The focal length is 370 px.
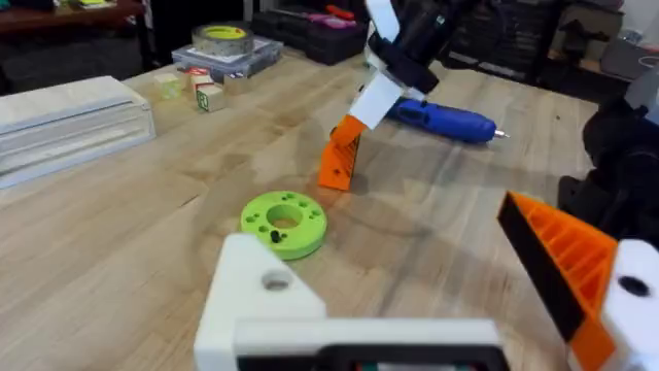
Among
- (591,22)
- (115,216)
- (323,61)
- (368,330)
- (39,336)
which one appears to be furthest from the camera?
(591,22)

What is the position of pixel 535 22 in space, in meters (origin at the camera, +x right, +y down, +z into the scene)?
(0.860, -0.686, 1.539)

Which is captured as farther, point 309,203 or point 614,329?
point 309,203

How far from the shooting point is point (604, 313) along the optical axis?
3.93 inches

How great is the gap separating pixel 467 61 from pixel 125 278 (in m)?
1.783

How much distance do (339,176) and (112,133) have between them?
0.296 meters

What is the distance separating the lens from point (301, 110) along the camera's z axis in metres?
0.625

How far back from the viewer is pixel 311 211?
40.0cm

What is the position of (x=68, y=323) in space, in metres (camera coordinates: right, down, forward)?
(-0.202, 0.104, 0.292)

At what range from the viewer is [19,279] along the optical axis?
1.041 ft

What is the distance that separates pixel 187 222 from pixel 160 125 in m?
0.214

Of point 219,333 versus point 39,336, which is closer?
point 219,333

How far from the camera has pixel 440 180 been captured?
1.663 feet

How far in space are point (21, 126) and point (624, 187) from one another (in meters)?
0.643

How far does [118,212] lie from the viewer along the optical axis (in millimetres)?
393

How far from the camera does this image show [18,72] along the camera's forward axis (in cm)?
253.9

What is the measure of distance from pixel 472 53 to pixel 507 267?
1.586 meters

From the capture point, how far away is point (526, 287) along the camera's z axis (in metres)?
0.373

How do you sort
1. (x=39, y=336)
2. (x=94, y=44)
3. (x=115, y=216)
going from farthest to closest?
(x=94, y=44) > (x=115, y=216) > (x=39, y=336)

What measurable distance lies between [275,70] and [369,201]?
417 millimetres

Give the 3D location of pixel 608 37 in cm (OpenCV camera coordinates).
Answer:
(119.0, -64.1, 158.4)

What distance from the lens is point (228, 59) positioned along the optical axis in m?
0.676

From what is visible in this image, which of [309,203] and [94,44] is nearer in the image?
[309,203]
